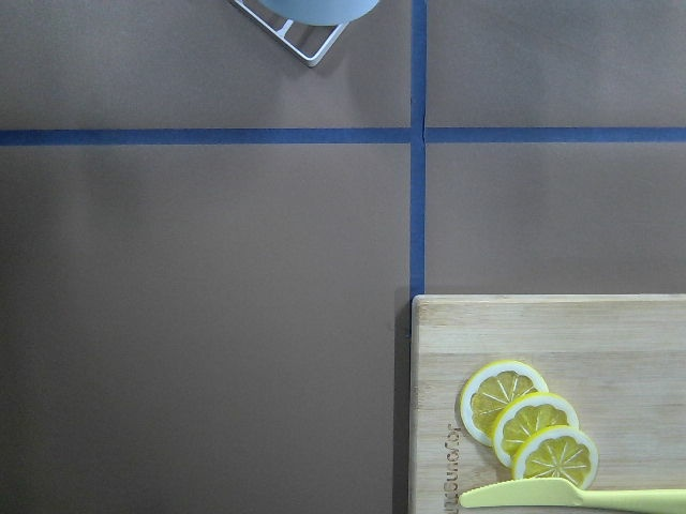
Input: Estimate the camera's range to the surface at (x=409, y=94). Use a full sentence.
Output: Looking through the camera, the surface at (x=409, y=94) is about 32.3 cm away.
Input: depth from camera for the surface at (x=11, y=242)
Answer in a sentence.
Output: The distance between the camera and the surface at (x=11, y=242) comes out to 32.4 cm.
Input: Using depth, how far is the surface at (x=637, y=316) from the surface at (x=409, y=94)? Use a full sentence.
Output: The direct distance between the surface at (x=637, y=316) and the surface at (x=409, y=94) works out to 20.7 cm.
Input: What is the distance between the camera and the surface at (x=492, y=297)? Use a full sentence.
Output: The camera is separated from the surface at (x=492, y=297) by 32.6 cm.
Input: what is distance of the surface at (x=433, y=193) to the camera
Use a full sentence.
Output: The camera is separated from the surface at (x=433, y=193) by 32.9 cm.
